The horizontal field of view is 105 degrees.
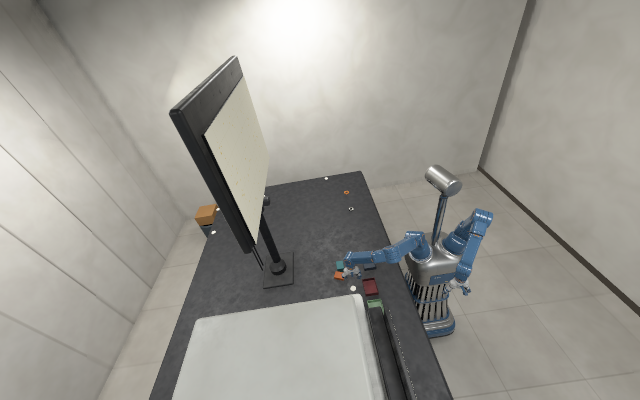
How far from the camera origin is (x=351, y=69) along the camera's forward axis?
2.950 metres

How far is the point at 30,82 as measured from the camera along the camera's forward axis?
2189 mm

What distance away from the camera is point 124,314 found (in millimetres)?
2731

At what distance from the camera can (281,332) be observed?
1.005 meters

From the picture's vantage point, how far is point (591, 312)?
7.394 feet

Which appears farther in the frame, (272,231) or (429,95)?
(429,95)

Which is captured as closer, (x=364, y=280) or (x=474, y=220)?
(x=474, y=220)

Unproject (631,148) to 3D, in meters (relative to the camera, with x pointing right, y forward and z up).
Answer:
(2.641, 2.098, 0.437)

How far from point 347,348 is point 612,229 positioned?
9.945ft

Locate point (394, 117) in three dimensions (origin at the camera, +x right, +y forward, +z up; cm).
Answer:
(101.3, 336.6, 112.2)

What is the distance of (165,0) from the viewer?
2.428 metres

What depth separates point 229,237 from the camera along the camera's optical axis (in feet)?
8.461

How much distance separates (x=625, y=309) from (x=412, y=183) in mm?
2538

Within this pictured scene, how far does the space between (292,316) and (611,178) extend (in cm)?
313.8

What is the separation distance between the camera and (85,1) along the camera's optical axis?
2.384 metres

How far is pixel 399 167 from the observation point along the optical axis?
12.732ft

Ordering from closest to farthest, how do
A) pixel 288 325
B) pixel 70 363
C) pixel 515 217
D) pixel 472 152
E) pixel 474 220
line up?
pixel 288 325 < pixel 474 220 < pixel 70 363 < pixel 515 217 < pixel 472 152

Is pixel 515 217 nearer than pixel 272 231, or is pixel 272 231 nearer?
pixel 272 231

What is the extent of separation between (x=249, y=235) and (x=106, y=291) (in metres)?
2.448

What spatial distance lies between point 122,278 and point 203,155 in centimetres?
283.2

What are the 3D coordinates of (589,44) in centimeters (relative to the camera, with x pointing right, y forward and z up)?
(247.9, 227.6, 143.0)

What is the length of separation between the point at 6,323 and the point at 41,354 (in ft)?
1.229

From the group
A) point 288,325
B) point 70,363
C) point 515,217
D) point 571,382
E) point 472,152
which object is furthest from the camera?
point 472,152
